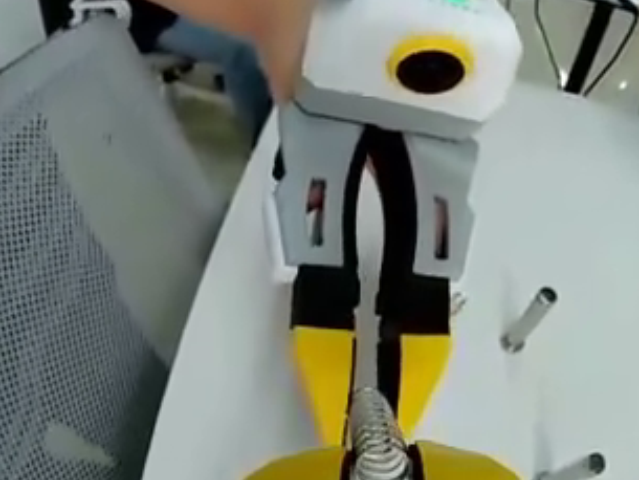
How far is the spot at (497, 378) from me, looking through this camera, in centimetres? Around 25 cm
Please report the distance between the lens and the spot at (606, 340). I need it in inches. Around 10 in
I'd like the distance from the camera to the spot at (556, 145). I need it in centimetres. Around 41 cm
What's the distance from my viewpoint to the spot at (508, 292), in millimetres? Around 289 mm
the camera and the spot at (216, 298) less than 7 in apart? No
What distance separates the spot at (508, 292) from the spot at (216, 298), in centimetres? Around 20 cm
